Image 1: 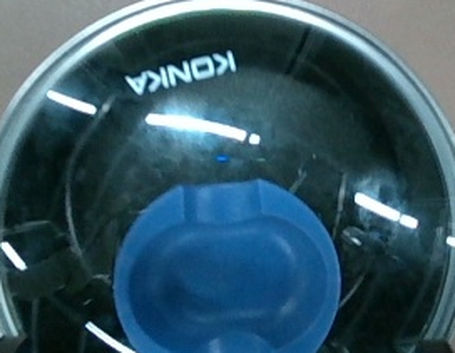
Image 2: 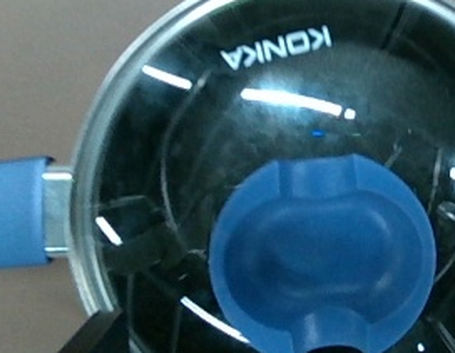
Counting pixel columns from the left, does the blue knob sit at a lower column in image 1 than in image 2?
yes
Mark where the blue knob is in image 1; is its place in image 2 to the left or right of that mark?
right
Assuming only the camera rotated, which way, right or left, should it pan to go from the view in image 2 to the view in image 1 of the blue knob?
right
